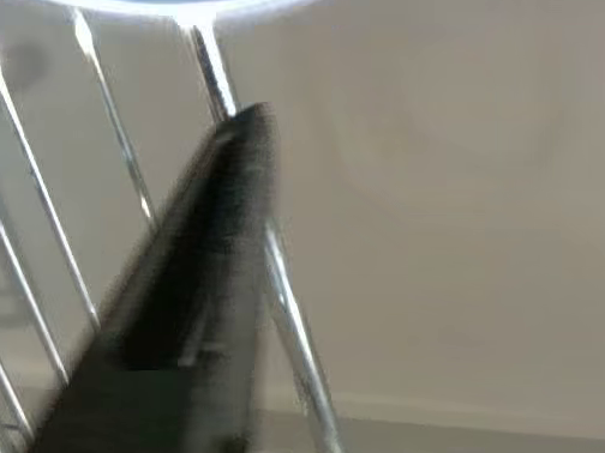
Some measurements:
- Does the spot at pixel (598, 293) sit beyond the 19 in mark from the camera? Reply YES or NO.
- NO
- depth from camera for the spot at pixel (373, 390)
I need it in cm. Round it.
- About 35 cm from the camera.
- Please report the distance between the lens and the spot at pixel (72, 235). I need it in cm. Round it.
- It's about 38 cm away.
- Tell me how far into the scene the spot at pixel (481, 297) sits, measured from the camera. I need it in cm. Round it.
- It's roughly 30 cm from the lens.
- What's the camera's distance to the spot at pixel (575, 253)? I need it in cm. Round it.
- It's roughly 27 cm from the lens.
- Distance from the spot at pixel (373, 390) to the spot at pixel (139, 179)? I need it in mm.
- It's about 137 mm.
